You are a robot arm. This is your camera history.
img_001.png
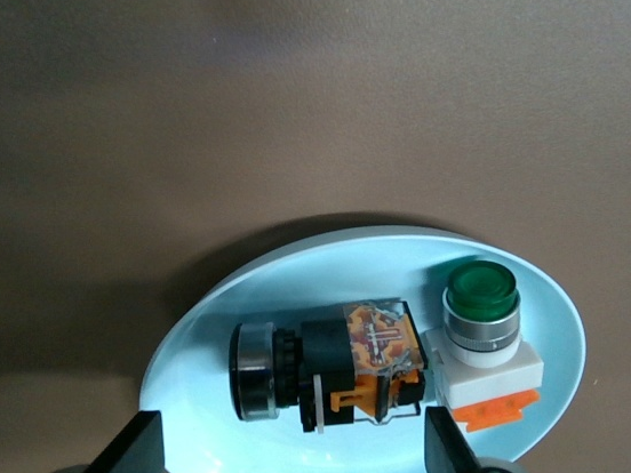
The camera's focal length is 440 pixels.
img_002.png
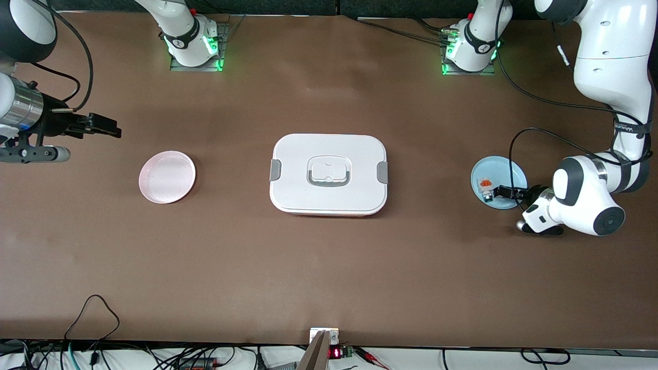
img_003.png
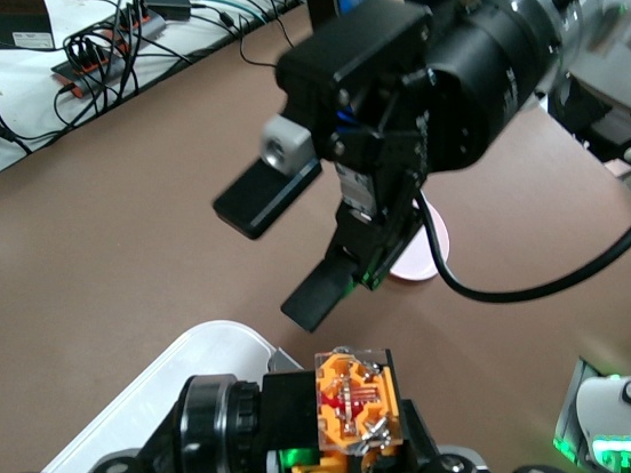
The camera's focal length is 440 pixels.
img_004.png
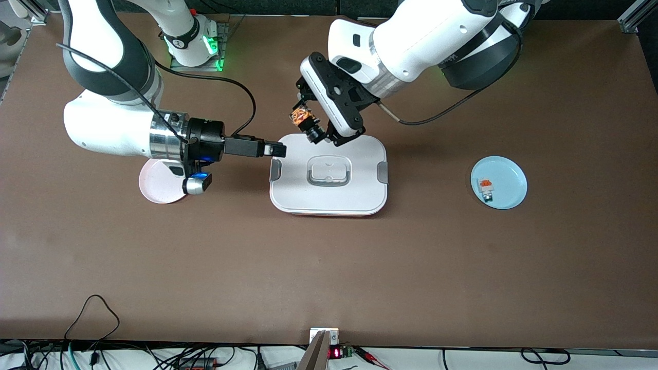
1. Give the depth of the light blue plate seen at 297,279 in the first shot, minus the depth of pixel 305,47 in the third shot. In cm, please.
-4.2 centimetres
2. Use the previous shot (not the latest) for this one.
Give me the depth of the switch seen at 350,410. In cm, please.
approx. 12.5 centimetres
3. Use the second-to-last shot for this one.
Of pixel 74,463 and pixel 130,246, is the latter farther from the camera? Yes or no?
yes
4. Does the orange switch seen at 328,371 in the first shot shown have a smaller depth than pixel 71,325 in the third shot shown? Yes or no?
yes
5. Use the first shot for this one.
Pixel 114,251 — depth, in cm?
approx. 14.9 centimetres
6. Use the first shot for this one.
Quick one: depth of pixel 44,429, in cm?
approx. 19.5 centimetres
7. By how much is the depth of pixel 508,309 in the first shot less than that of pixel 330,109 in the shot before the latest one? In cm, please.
5.3 centimetres
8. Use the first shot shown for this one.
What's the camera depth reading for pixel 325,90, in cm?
approx. 12.7 centimetres
